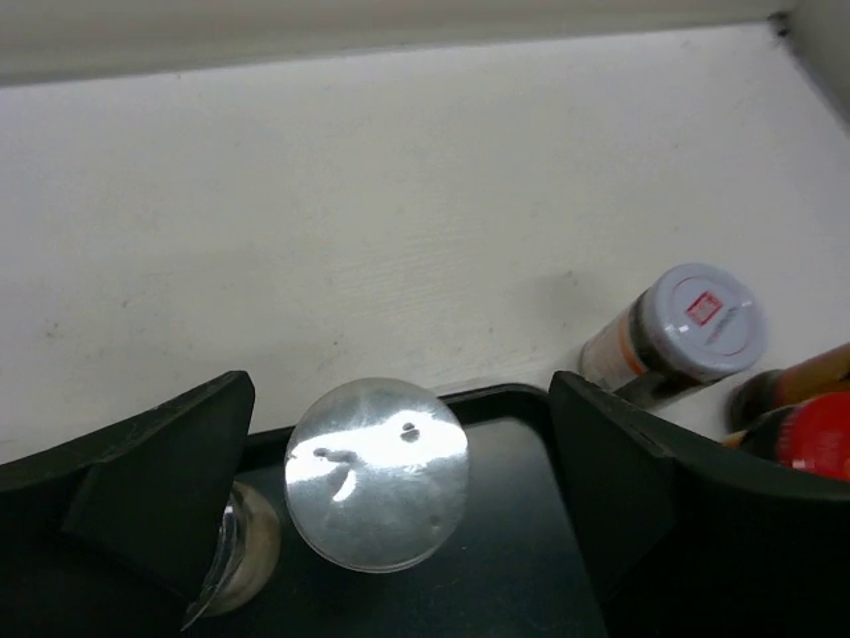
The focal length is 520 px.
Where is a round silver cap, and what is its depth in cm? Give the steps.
Pixel: (376, 471)
Opposite edges: (376, 379), (376, 572)
Span in the image = 572 - 379 = 193 px
Physical span: about 5.7 cm
Depth = focal length * physical span / span in the image = 520 * 5.7 / 193 = 15.4 cm
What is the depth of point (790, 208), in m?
0.430
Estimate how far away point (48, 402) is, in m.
0.293
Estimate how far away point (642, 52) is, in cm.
48.6
